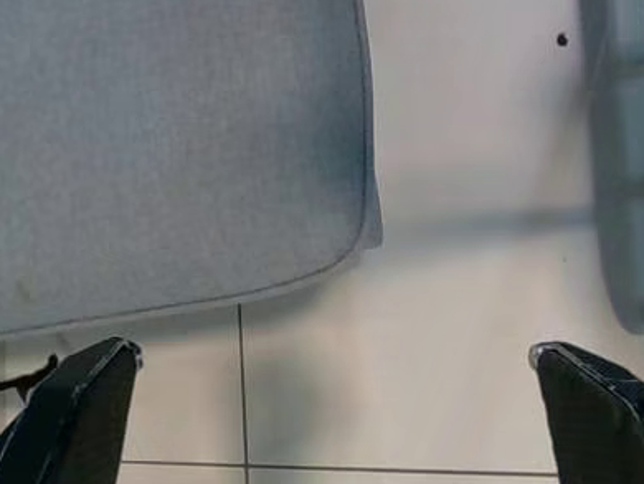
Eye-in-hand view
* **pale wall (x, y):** can't see any pale wall
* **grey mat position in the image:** column 63, row 93
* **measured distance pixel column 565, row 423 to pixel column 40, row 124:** 0.422 m
